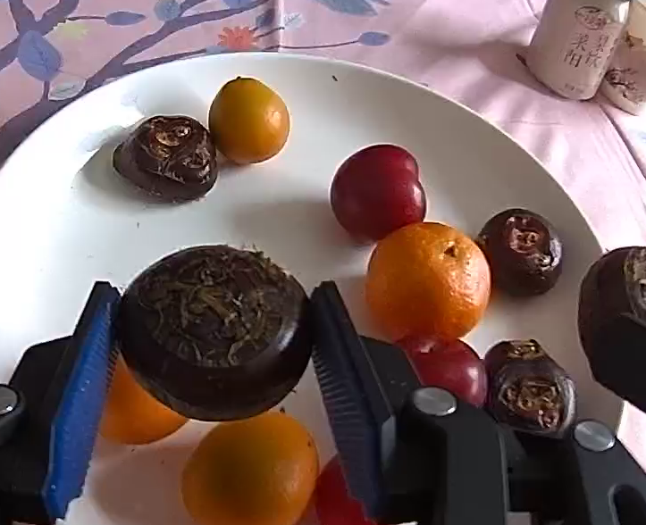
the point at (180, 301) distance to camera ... 10.7 centimeters.
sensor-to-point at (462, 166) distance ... 26.8 centimeters.
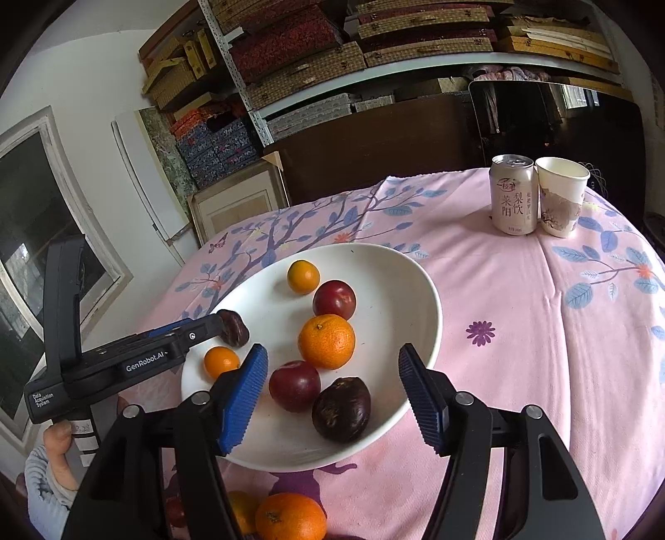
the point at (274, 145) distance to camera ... 103.8 centimeters.
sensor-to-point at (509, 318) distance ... 18.3 centimeters.
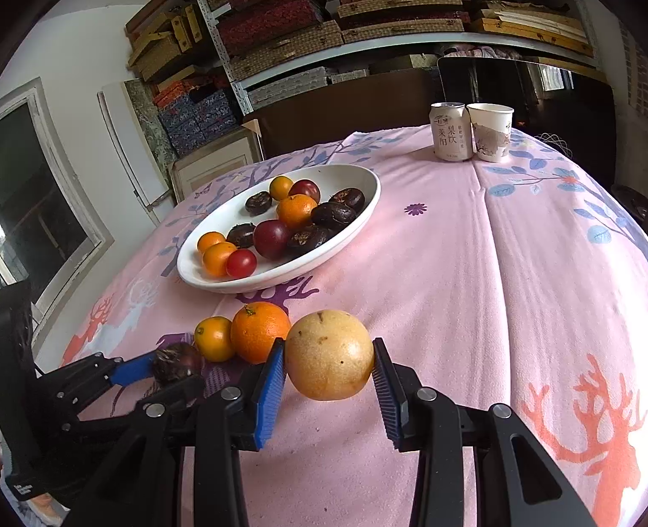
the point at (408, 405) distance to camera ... 6.9 centimeters.
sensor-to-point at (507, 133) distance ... 26.9 centimeters.
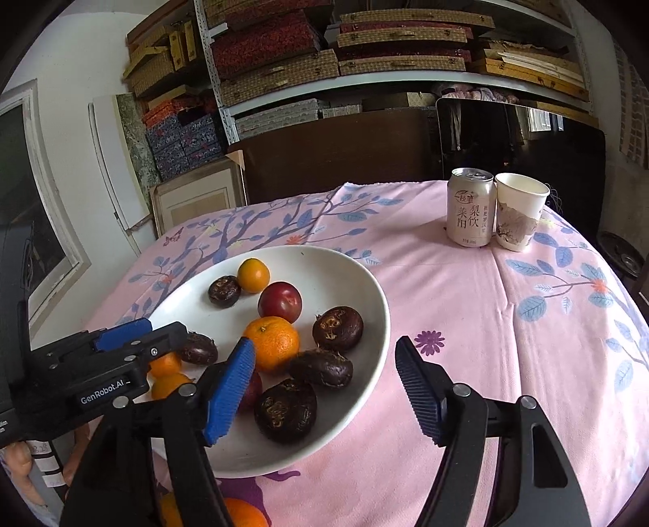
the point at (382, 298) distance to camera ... 19.3 centimeters.
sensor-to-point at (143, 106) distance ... 94.1 centimeters.
